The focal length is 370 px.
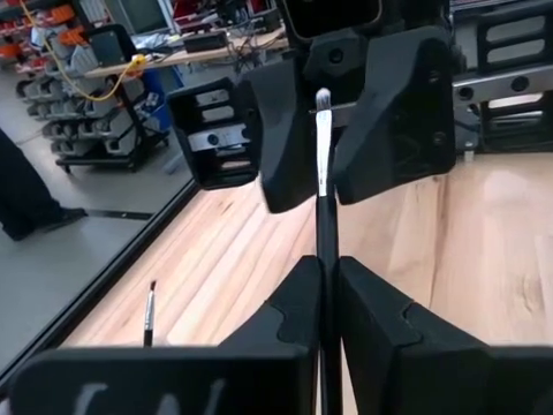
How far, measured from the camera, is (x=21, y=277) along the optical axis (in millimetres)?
2247

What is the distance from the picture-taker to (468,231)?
15.77 inches

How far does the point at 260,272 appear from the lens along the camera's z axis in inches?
17.34

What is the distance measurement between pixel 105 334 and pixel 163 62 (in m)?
2.053

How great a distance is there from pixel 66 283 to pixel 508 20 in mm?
2337

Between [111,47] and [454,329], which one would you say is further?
[111,47]

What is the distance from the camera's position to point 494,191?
0.438m

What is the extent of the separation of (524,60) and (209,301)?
1.213 ft

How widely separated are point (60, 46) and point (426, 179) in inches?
109.80

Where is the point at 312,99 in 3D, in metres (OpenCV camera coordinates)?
(0.017, -0.051, 0.176)

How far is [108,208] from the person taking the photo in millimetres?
2671

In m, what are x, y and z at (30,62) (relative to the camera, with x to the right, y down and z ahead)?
(-1.821, -1.073, 2.852)

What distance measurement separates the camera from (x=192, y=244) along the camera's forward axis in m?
0.522

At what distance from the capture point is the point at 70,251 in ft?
7.647

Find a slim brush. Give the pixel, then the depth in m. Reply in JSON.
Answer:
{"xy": [325, 196], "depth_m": 0.108}

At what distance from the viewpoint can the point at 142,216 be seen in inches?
96.46

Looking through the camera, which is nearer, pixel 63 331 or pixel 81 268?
pixel 63 331

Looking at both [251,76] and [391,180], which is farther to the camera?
[251,76]
